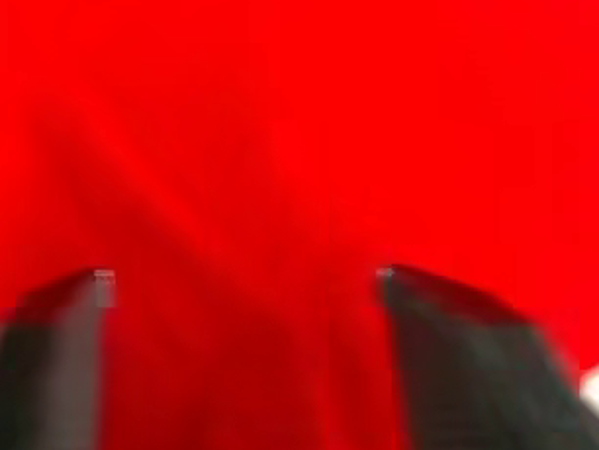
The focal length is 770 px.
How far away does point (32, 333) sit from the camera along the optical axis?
0.074m

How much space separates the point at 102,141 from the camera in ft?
0.437

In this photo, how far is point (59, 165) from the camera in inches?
5.24

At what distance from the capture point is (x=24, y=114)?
0.453 ft

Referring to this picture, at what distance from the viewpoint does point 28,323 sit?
0.076 metres

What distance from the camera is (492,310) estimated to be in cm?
8.3

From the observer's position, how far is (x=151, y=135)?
13.5cm

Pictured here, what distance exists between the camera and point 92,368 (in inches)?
3.38
